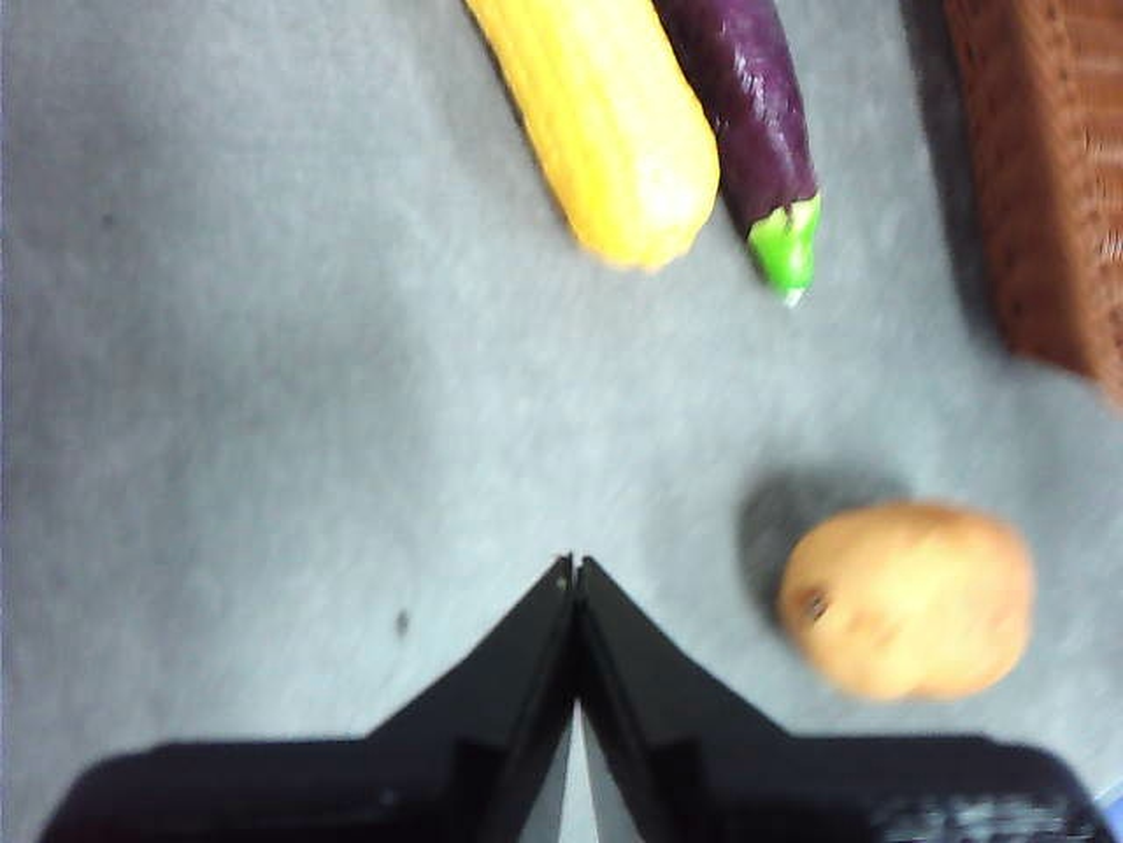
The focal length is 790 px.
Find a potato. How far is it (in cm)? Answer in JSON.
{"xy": [908, 598], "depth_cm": 21.8}
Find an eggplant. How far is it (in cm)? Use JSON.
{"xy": [746, 106], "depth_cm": 24.3}
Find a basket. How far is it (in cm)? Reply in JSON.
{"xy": [1044, 176], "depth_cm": 30.7}
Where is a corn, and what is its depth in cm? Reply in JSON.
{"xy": [597, 123], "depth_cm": 20.8}
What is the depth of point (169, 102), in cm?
18.3
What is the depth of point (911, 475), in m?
0.303
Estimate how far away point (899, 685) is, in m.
0.224
